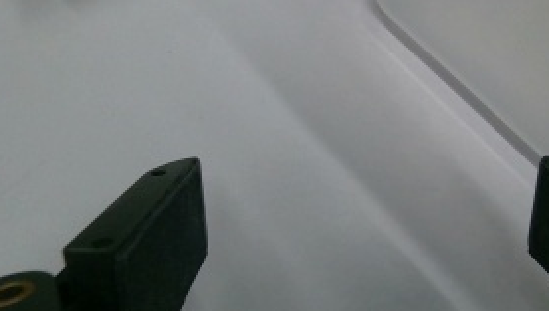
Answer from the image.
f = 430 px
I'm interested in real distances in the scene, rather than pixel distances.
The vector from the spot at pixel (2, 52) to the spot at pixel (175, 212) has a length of 110 mm.
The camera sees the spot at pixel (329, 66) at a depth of 159 mm.
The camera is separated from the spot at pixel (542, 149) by 136 mm.
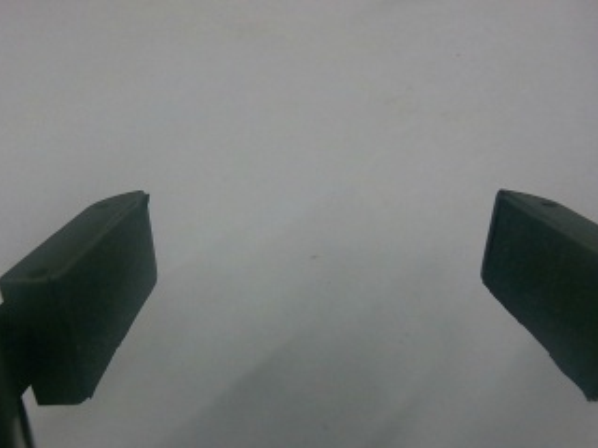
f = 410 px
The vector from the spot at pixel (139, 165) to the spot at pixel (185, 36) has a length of 130 mm.
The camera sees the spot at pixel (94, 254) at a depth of 74 mm.
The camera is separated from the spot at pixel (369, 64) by 238 mm.
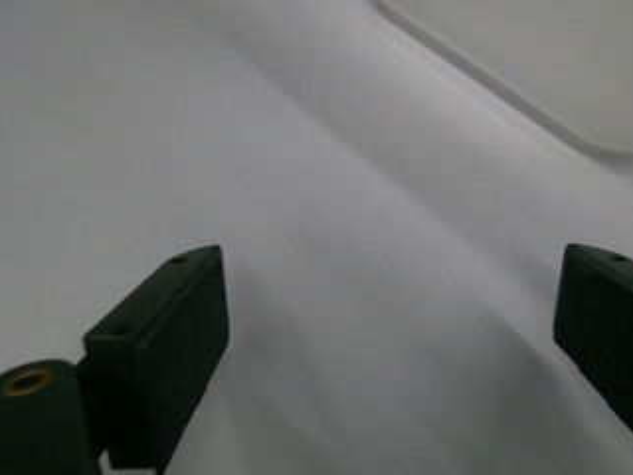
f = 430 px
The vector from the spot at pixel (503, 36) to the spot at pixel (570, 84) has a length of 26 mm.
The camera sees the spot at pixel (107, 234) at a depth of 125 mm.
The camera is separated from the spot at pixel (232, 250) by 122 mm.
